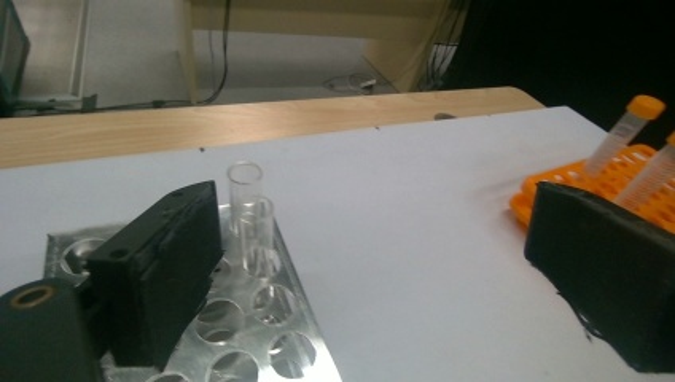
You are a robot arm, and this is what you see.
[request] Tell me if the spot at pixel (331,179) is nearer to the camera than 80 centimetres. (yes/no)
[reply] yes
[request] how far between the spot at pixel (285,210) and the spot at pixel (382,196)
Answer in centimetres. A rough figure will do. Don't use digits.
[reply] ten centimetres
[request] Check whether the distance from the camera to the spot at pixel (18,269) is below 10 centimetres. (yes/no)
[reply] no
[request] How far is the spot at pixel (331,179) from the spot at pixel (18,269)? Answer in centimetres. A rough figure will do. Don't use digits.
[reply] twenty-three centimetres
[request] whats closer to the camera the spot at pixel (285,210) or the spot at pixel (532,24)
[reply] the spot at pixel (285,210)
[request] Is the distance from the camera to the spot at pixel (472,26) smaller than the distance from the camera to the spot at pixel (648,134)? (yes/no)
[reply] no
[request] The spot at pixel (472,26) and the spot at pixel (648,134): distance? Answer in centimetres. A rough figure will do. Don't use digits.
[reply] seventy-two centimetres
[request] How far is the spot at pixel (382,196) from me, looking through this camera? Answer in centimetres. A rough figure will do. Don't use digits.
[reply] thirty-three centimetres
